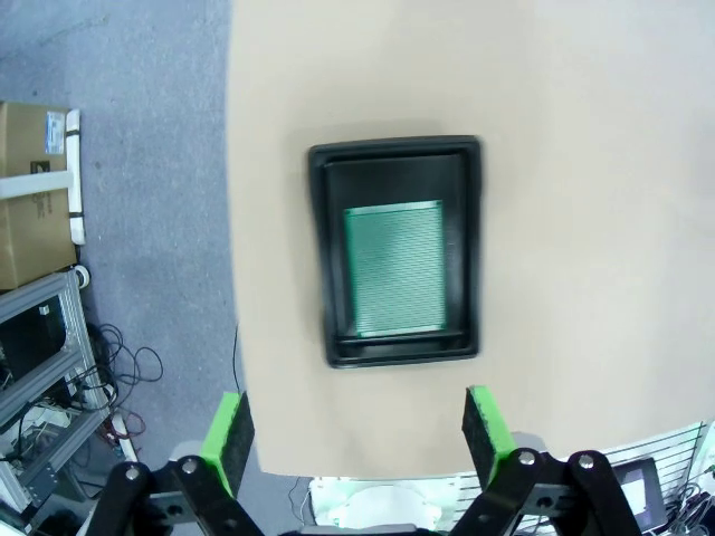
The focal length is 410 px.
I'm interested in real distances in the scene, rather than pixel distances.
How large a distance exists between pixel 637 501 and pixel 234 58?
0.91 m

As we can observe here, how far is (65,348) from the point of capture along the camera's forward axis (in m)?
1.15

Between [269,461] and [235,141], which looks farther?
[269,461]

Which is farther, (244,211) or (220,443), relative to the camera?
(244,211)

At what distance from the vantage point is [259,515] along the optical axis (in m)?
1.60

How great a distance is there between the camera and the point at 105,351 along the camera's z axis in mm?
1381

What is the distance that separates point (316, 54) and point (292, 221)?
14.7 cm

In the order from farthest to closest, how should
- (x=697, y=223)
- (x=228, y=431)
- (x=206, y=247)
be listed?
(x=206, y=247)
(x=697, y=223)
(x=228, y=431)

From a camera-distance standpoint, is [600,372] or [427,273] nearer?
[427,273]

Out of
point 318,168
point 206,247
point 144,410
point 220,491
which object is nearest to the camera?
point 220,491

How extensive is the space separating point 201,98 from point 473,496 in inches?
50.36

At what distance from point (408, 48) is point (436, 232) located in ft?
0.53

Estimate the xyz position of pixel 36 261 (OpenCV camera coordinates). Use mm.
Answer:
(-1075, -39, 1035)

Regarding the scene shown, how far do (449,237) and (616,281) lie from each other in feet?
0.62

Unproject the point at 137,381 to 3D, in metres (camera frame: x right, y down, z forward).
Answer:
(-0.889, 0.435, 1.413)

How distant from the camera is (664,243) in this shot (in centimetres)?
34.1

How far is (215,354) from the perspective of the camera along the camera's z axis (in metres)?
1.36

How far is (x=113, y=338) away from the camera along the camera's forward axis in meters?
1.36

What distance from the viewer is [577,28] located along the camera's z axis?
288mm

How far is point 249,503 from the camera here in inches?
62.20

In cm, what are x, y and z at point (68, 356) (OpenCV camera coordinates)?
(-102.2, 29.4, 113.7)

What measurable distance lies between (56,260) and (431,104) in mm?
1402

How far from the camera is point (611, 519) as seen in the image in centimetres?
6.6
